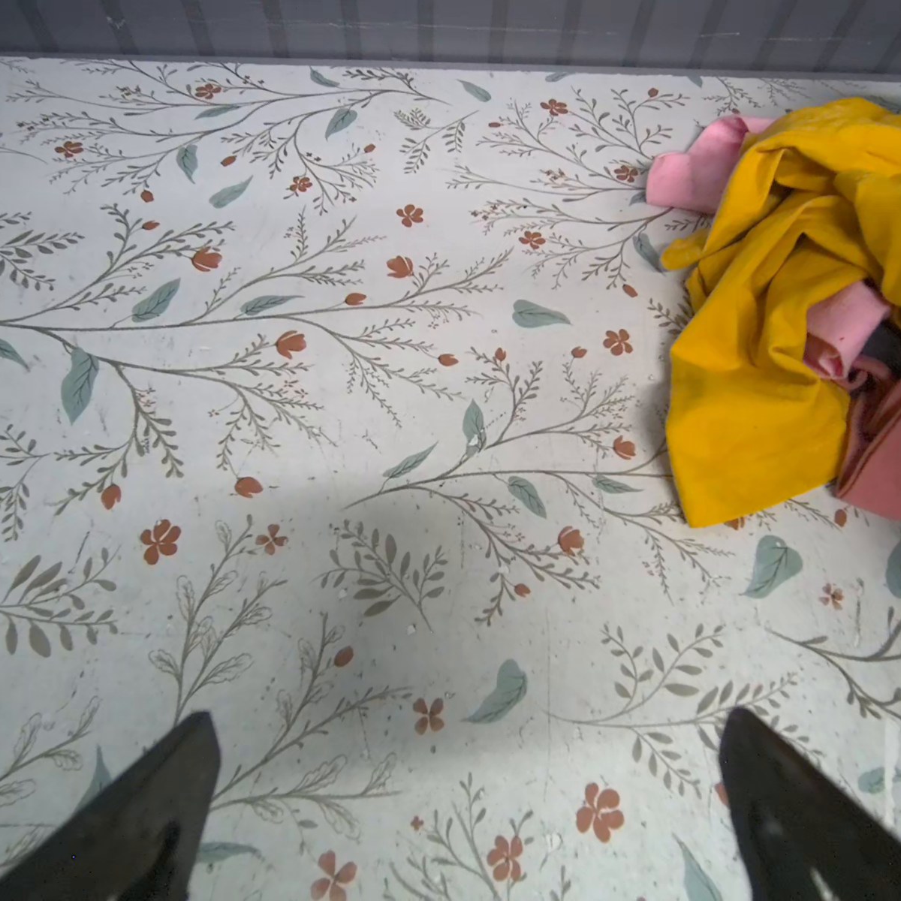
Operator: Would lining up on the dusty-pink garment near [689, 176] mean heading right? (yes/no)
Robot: yes
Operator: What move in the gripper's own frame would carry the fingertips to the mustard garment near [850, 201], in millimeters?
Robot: 169 millimeters to the right, 80 millimeters up, 177 millimeters forward
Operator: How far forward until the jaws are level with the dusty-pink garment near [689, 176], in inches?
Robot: 11.2 inches
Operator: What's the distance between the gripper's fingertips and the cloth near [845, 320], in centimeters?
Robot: 23.5 centimeters
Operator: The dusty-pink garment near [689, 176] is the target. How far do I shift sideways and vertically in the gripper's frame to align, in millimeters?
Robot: 141 millimeters to the right, 89 millimeters up
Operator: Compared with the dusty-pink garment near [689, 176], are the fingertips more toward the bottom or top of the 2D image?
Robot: bottom
